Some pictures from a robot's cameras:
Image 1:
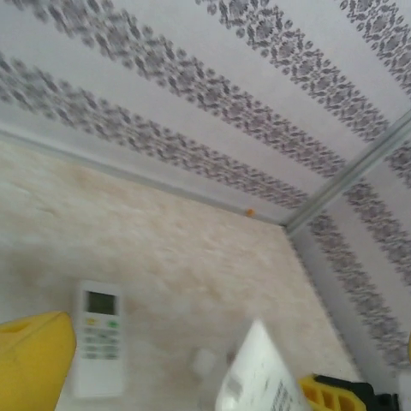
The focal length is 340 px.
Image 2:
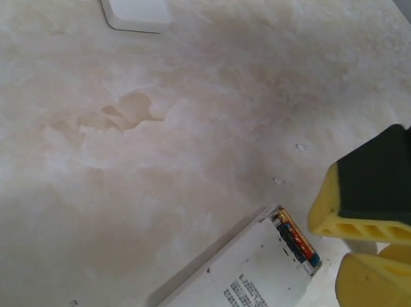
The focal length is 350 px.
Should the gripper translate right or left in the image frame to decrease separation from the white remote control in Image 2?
Left
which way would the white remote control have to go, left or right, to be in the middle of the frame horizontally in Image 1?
Right
